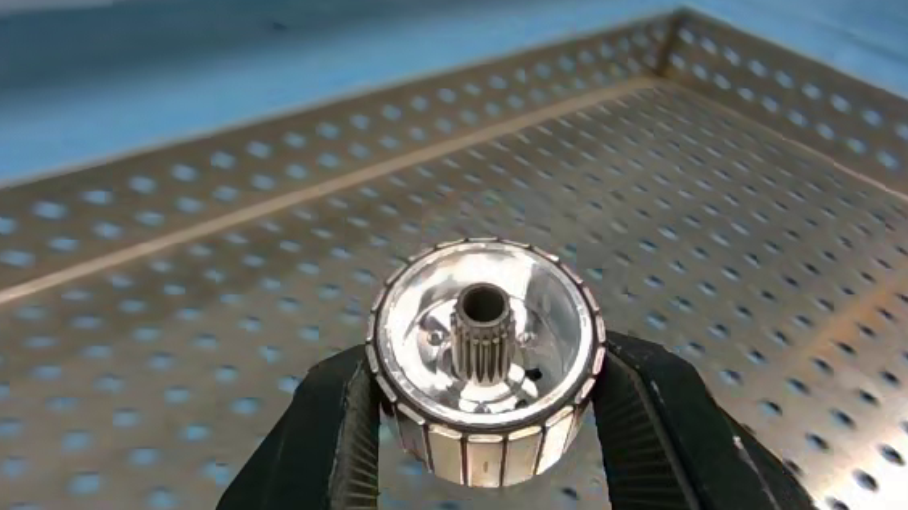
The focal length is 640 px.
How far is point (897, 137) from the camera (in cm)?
29.2
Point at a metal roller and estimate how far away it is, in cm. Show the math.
Position in the image: (482, 364)
Edge pixels: (443, 244), (540, 470)
Apparent size = sqrt((540 - 443)^2 + (470 - 244)^2) = 246 px
Real size ≈ 4.0 cm
Depth = focal length * real size / apparent size = 640 * 4.0 / 246 = 10.4 cm
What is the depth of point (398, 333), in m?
0.103
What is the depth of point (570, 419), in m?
0.093
